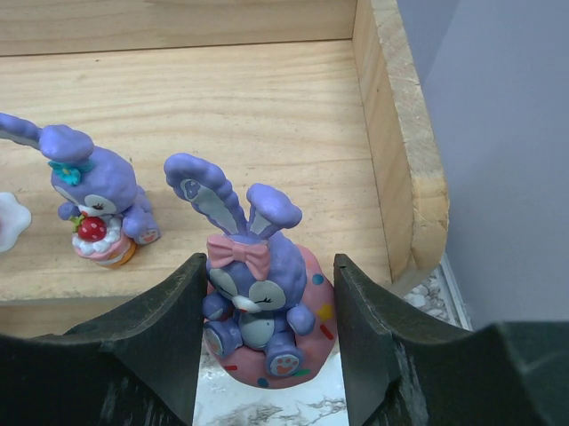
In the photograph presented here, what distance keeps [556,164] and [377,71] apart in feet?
1.026

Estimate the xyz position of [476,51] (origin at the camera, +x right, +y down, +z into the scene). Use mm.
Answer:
(270, -232, 490)

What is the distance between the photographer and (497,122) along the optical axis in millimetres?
467

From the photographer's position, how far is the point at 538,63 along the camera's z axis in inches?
15.16

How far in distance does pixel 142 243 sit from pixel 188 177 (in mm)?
107

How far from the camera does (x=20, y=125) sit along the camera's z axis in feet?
0.399

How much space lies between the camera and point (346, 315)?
11.3 cm

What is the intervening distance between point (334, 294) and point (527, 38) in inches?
17.01

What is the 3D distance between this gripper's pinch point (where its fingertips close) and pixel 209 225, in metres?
0.060

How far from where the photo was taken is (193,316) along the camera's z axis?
0.114 meters

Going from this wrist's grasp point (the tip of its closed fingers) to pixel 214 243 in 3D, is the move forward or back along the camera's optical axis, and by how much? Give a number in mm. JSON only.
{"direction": "back", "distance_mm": 36}

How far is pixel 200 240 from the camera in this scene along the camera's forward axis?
0.628 feet

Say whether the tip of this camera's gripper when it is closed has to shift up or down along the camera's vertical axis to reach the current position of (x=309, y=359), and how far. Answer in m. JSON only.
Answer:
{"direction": "down", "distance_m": 0.035}

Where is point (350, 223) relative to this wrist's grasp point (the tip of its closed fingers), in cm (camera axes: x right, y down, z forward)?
(4.1, -1.5, 4.4)

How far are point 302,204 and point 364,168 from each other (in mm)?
44

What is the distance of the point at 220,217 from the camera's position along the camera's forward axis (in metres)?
0.109

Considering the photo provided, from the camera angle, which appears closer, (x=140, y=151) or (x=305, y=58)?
(x=140, y=151)

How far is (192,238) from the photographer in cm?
19.2

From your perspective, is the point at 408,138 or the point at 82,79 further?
the point at 82,79

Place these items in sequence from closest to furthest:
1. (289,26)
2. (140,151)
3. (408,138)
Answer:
(408,138) < (140,151) < (289,26)

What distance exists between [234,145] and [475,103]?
1.461 feet

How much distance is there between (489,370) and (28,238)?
9.05 inches

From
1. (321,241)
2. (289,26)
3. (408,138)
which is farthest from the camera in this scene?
(289,26)

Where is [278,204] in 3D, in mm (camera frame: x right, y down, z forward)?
(-2, -3, 99)

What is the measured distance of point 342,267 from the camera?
0.124 m

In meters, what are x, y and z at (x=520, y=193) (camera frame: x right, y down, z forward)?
(0.299, -0.028, 0.442)

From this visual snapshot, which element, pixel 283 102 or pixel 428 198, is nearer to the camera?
pixel 428 198
